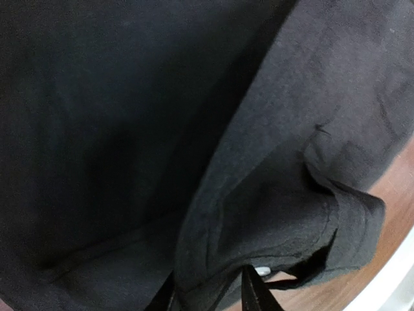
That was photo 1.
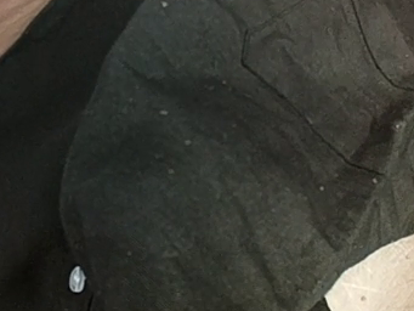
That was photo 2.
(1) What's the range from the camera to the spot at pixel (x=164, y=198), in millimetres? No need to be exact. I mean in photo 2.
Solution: 140
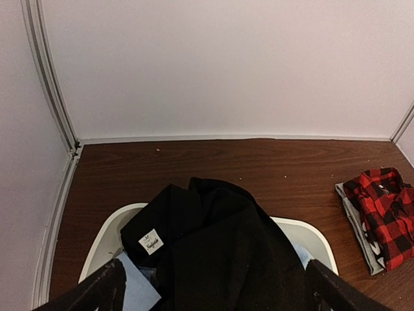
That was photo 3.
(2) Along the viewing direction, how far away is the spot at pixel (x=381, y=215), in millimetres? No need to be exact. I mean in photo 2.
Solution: 229
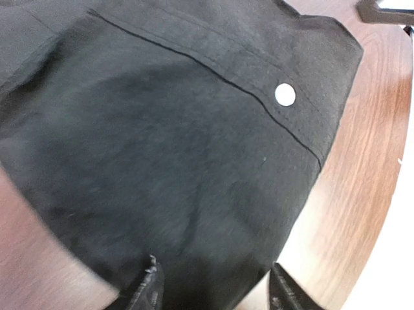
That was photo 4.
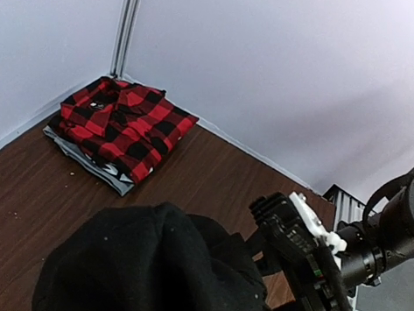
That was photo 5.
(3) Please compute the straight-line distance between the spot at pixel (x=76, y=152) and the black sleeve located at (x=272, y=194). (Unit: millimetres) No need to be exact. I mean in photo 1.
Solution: 103
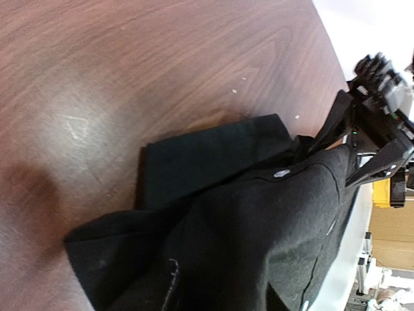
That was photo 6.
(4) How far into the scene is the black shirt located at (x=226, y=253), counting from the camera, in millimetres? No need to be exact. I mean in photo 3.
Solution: 248
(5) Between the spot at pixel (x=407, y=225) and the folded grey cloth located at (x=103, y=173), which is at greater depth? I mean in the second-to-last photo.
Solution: folded grey cloth located at (x=103, y=173)
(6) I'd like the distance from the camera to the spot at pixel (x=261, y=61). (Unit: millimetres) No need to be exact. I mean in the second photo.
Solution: 199
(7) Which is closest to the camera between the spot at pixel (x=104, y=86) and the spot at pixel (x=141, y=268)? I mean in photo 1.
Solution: spot at pixel (x=104, y=86)
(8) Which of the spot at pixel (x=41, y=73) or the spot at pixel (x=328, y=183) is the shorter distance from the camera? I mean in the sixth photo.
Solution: spot at pixel (x=41, y=73)
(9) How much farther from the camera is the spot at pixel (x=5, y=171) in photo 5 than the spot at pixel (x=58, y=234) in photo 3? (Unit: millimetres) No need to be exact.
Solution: 141
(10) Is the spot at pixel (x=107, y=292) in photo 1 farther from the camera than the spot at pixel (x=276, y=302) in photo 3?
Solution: No
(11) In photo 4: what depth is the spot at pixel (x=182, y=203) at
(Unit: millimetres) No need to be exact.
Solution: 117
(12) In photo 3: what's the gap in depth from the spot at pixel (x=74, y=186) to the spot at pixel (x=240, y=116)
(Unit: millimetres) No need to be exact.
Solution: 140
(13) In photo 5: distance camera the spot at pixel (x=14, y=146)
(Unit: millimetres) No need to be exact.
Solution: 522
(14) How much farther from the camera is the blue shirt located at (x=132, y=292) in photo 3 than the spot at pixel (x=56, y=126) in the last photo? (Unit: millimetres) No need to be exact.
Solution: 160
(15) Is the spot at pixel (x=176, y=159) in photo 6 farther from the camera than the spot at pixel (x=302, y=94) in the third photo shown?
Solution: No
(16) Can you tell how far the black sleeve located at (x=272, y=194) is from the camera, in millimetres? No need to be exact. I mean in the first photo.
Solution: 116
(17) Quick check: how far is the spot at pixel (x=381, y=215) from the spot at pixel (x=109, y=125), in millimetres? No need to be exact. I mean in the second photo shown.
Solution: 166
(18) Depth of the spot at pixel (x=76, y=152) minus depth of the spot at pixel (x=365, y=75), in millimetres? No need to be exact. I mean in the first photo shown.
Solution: -51
